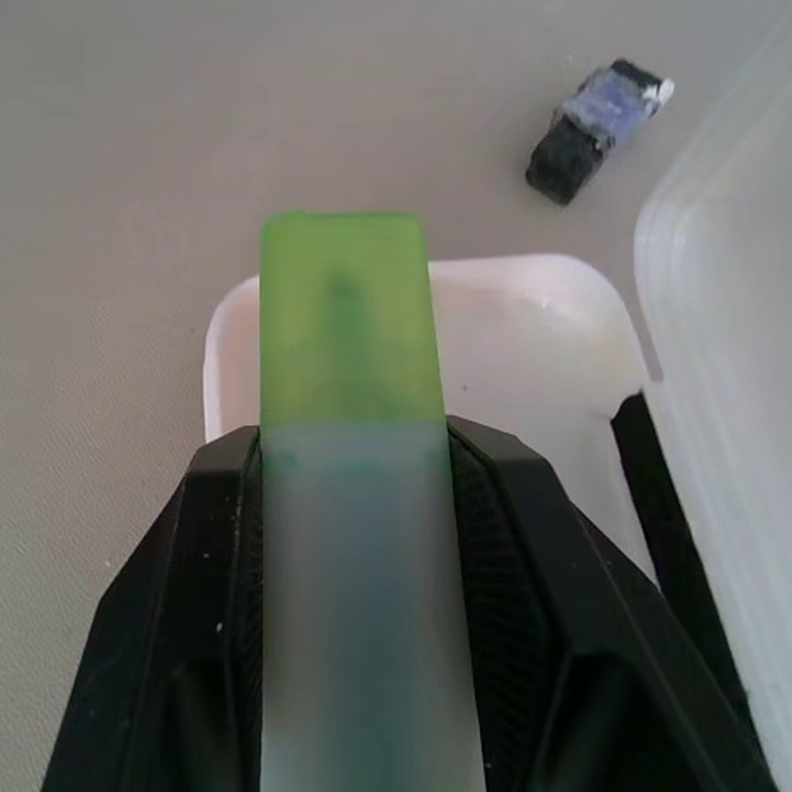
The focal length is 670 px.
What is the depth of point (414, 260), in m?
0.098
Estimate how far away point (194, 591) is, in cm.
6.2
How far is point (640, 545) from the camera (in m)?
0.131
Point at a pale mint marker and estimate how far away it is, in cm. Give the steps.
Position in the image: (367, 660)
Endpoints: (265, 502), (450, 502)
Span in the image = 450 - 265 = 185 px
Real span ~ 2.3 cm
Depth = focal length * real span / span in the image = 670 * 2.3 / 185 = 8.3 cm
